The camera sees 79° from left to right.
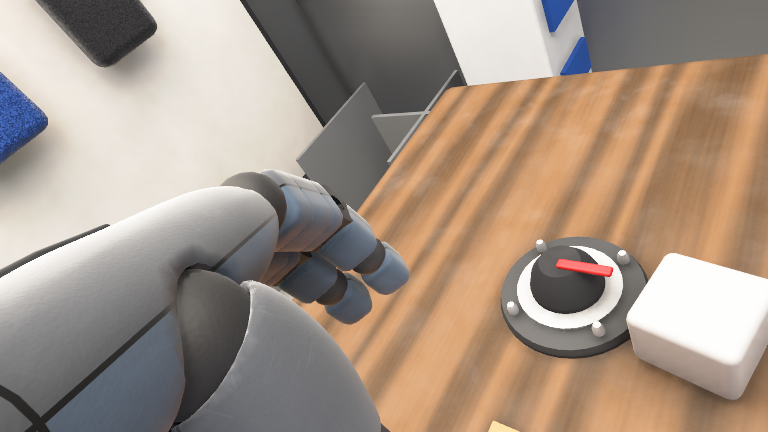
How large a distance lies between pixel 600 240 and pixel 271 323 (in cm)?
36.4

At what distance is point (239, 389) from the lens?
0.218 ft

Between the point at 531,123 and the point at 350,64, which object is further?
the point at 350,64

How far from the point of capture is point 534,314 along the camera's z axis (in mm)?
356

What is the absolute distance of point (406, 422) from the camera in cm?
35.6

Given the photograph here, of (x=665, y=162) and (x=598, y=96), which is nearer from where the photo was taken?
(x=665, y=162)

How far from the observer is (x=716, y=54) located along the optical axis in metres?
1.206

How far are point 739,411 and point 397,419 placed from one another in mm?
218

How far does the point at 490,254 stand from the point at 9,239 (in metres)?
1.283

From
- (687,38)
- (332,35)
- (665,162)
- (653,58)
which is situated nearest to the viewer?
(665,162)

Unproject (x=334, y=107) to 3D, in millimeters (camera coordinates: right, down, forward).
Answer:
(-214, -469, 2032)

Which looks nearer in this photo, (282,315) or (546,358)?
(282,315)

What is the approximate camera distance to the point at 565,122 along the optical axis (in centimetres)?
51.8

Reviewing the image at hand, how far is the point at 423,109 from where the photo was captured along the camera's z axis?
192.4 cm

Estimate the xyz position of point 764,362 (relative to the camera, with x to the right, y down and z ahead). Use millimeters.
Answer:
(226, 87, 279)

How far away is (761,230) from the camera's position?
1.100 feet

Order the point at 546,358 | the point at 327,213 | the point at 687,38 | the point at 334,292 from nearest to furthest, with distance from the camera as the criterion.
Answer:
the point at 327,213 → the point at 334,292 → the point at 546,358 → the point at 687,38

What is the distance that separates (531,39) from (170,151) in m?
1.091

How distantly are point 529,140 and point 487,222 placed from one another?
124 millimetres

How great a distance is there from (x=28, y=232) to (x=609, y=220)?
4.507 feet

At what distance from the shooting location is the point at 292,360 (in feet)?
0.234

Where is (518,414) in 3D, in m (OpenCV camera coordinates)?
(0.092, 0.136, 0.323)

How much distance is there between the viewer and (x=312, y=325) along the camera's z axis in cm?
7.9
